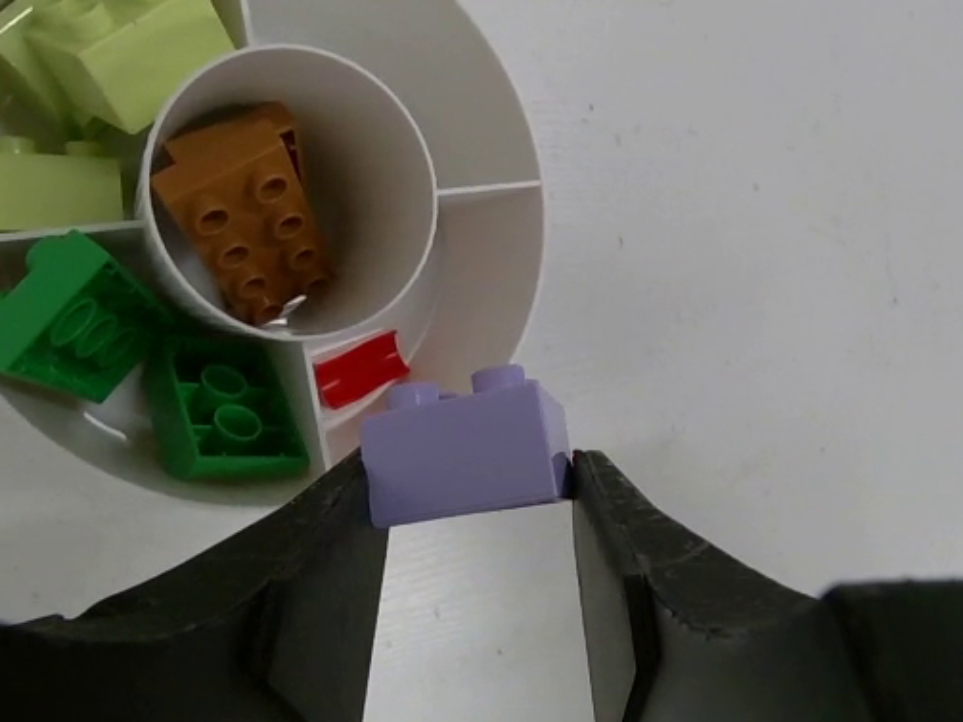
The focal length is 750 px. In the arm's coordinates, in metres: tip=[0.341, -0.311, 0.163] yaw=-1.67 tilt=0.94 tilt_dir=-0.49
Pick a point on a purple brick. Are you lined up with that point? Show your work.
Purple brick: pixel (445, 456)
Spot straight below the gripper: (477, 463)
Gap right in the picture ~ -0.015 m
Gap up in the picture ~ 0.005 m
Picture right, in the arm's axes = (cos(yaw), sin(yaw)) = (cos(-1.67), sin(-1.67)) = (-0.099, -0.995)
Picture up, in the arm's axes = (-sin(yaw), cos(yaw)) = (0.995, -0.099)
Move = gap right * picture right + gap up * picture up = -0.015 * (-0.099, -0.995) + 0.005 * (0.995, -0.099) = (0.006, 0.014) m
Goal = tip + move = (0.341, -0.311) + (0.006, 0.014) = (0.347, -0.297) m
Distance to move = sqrt(0.006**2 + 0.014**2) = 0.015 m
Lined up (within 0.02 m)? 0.015 < 0.02, so yes
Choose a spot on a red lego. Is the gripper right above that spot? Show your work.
Red lego: pixel (351, 376)
Spot straight below the gripper: (477, 463)
Gap right in the picture ~ 0.006 m (as if seen from straight overhead; perspective puts the point's pixel left of the landing spot)
Gap up in the picture ~ 0.015 m
Picture right, in the arm's axes = (cos(yaw), sin(yaw)) = (cos(-1.67), sin(-1.67)) = (-0.099, -0.995)
Picture up, in the arm's axes = (-sin(yaw), cos(yaw)) = (0.995, -0.099)
Move = gap right * picture right + gap up * picture up = 0.006 * (-0.099, -0.995) + 0.015 * (0.995, -0.099) = (0.014, -0.007) m
Goal = tip + move = (0.341, -0.311) + (0.014, -0.007) = (0.355, -0.318) m
Distance to move = sqrt(0.014**2 + (-0.007)**2) = 0.016 m
Lined up (within 0.02 m)? 0.016 < 0.02, so yes
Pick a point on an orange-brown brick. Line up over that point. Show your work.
Orange-brown brick: pixel (236, 198)
Spot straight below the gripper: (477, 463)
Gap right in the picture ~ -0.036 m
Gap up in the picture ~ 0.061 m
Picture right, in the arm's axes = (cos(yaw), sin(yaw)) = (cos(-1.67), sin(-1.67)) = (-0.099, -0.995)
Picture up, in the arm's axes = (-sin(yaw), cos(yaw)) = (0.995, -0.099)
Move = gap right * picture right + gap up * picture up = -0.036 * (-0.099, -0.995) + 0.061 * (0.995, -0.099) = (0.064, 0.030) m
Goal = tip + move = (0.341, -0.311) + (0.064, 0.030) = (0.405, -0.281) m
Distance to move = sqrt(0.064**2 + 0.030**2) = 0.071 m
Lined up before moving (within 0.02 m)? 0.071 >= 0.02, so no
